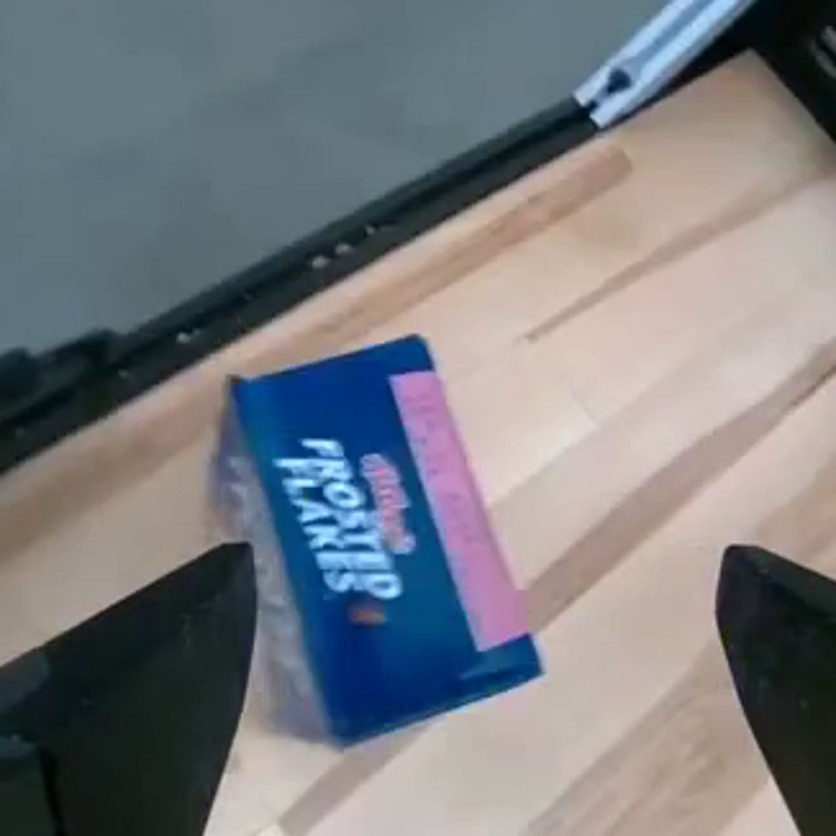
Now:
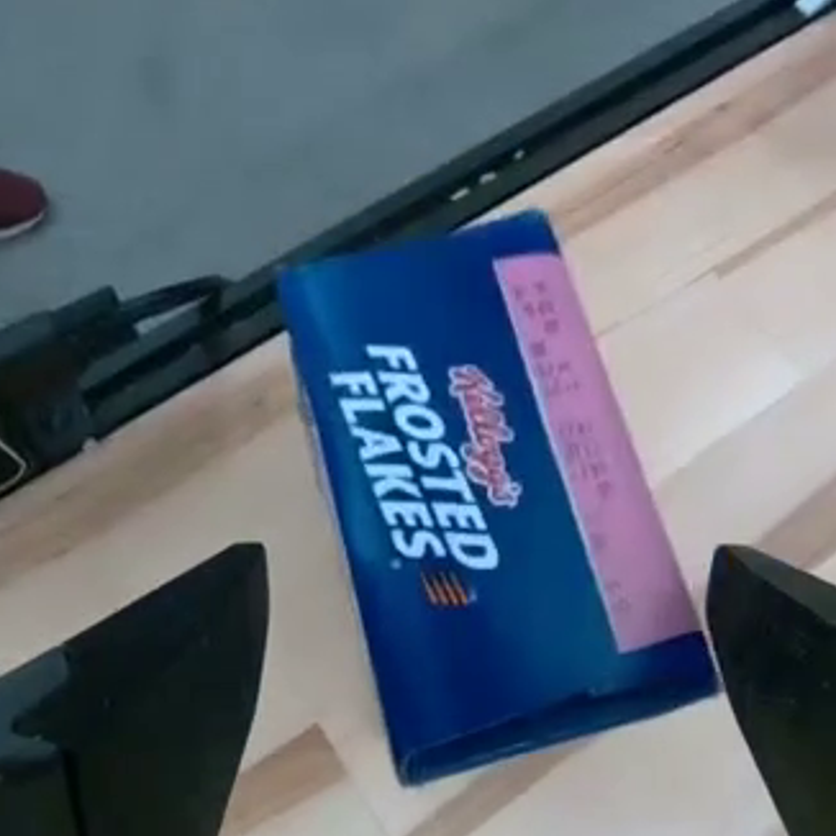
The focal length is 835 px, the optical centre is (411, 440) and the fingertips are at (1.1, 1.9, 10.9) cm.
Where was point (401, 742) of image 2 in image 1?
[337, 722]
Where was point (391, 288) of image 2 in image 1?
[319, 397]
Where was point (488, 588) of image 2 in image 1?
[392, 611]
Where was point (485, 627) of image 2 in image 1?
[391, 638]
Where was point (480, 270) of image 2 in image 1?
[380, 384]
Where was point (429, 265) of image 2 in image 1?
[345, 380]
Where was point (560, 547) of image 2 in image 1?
[439, 580]
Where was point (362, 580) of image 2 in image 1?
[303, 609]
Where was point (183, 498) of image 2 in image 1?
[78, 530]
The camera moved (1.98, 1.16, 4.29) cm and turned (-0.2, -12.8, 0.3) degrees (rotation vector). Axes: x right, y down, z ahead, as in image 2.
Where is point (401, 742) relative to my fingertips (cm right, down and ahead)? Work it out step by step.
Same point in image 1: (337, 722)
Lens distortion: small
Corrected for the turn = (337, 722) rotated by (0.2, 12.8, -0.3) degrees = (526, 720)
Disparity in x = 526 − 401 = 125 px
Pixels from centre = 526 − 411 = 115 px
Depth = (focal length × move right − pixels from centre × move ahead) ÷ disparity = (835 × 1.98 − 115 × 4.29) ÷ 125 = (1653.3 − 493.35) ÷ 125 = 1159.95 ÷ 125 = 9.3 cm
Right of the camera = (x − centre x) × depth ÷ focal length = (401 − 411) × 9.3 ÷ 835 = -0.1 cm
Down from the camera = (y − centre y) × depth ÷ focal length = (742 − 440) × 9.3 ÷ 835 = 3.4 cm
From the fingertips = (right, down, depth) − fingertips = (-0.1, 3.4, 9.3) − (1.1, 1.9, 10.9) = (-1.2, 1.5, -1.6) cm
Is that point where the fingertips would close? yes
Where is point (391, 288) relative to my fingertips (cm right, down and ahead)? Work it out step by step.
Same point in image 1: (319, 397)
Lens distortion: small
Corrected for the turn = (319, 397) rotated by (0.2, 12.8, -0.3) degrees = (506, 394)
Disparity in x = 506 − 391 = 115 px
Pixels from centre = 506 − 411 = 95 px
Depth = (focal length × move right − pixels from centre × move ahead) ÷ disparity = (835 × 1.98 − 95 × 4.29) ÷ 115 = (1653.3 − 407.55) ÷ 115 = 1245.75 ÷ 115 = 10.8 cm
Right of the camera = (x − centre x) × depth ÷ focal length = (391 − 411) × 10.8 ÷ 835 = -0.3 cm
Down from the camera = (y − centre y) × depth ÷ focal length = (288 − 440) × 10.8 ÷ 835 = -2.0 cm
From the fingertips = (right, down, depth) − fingertips = (-0.3, -2.0, 10.8) − (1.1, 1.9, 10.9) = (-1.4, -3.9, -0.1) cm
Is that point where the fingertips would close? no
